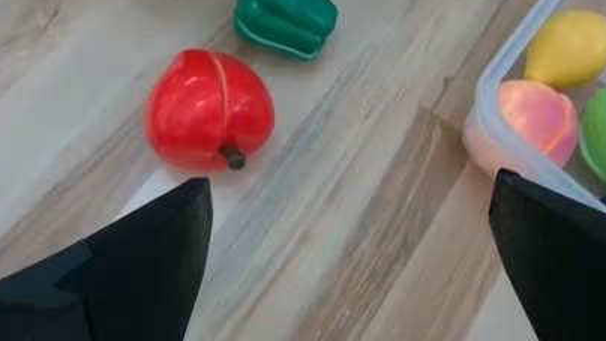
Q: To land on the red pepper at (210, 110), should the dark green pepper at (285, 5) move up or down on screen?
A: down
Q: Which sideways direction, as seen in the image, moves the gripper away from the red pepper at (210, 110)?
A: right
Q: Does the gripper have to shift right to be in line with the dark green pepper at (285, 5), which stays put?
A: no
